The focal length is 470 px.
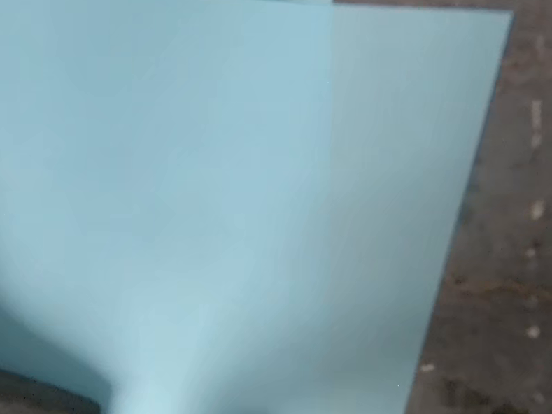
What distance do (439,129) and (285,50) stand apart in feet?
0.095

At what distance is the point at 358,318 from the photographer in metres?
0.086

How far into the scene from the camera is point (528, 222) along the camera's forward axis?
0.074 metres

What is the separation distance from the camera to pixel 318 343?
89mm

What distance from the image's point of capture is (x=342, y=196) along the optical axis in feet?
0.276

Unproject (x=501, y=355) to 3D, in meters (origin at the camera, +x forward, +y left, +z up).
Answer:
(0.077, -0.036, -0.023)

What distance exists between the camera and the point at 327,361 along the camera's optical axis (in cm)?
8.9

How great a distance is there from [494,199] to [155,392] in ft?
0.258

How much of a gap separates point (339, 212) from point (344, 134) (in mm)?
13

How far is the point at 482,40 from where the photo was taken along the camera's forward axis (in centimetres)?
7.4

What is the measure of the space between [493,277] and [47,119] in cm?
8.7

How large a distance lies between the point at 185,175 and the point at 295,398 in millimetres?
47

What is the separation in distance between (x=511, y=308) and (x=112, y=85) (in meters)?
0.081

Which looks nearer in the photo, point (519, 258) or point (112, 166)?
point (519, 258)

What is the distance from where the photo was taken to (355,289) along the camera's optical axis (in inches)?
3.36

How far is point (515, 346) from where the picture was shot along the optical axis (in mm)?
76

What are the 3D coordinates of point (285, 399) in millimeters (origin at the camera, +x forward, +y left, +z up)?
(93, -2, -37)

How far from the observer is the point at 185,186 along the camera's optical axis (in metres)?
0.093

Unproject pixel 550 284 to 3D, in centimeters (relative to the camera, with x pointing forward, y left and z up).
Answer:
(7.3, -4.1, -1.1)
